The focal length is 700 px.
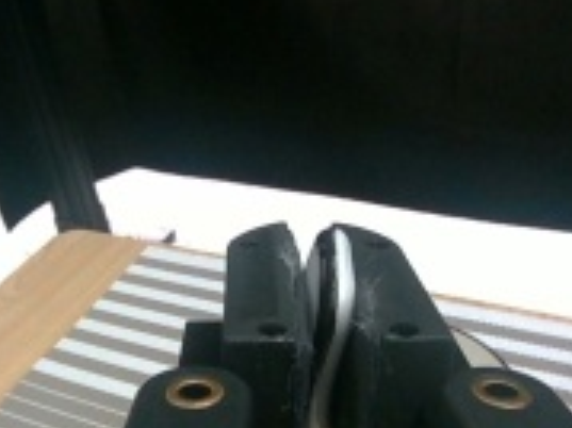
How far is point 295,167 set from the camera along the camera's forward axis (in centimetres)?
148.2

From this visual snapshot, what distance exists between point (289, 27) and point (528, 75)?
16.78 inches

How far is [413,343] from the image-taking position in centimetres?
7.8

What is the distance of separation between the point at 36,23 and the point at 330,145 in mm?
619

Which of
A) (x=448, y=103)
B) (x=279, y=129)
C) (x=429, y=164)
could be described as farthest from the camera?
(x=279, y=129)

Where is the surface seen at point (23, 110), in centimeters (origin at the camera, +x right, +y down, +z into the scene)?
(-53.3, -21.0, 139.7)

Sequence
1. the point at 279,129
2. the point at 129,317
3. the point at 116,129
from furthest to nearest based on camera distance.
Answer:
the point at 116,129 > the point at 279,129 > the point at 129,317

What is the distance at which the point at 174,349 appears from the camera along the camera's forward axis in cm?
45.2

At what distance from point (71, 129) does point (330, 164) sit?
54.7 cm

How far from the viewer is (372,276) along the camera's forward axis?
0.094 metres

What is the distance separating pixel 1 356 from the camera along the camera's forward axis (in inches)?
18.09

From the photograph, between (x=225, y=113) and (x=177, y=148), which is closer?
(x=225, y=113)

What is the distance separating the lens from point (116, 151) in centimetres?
157.9

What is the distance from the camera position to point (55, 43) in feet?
4.543

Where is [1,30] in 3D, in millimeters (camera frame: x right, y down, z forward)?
(-538, -346, 1303)

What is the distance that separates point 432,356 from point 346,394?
14mm

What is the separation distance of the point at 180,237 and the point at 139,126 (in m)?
0.272

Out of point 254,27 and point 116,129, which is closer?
point 254,27

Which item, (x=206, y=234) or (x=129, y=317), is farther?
(x=206, y=234)

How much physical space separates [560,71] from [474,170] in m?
0.239

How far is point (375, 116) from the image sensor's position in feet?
4.390

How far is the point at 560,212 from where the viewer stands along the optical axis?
130.6cm

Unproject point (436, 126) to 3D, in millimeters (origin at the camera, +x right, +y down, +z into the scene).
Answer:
(271, -158, 1301)
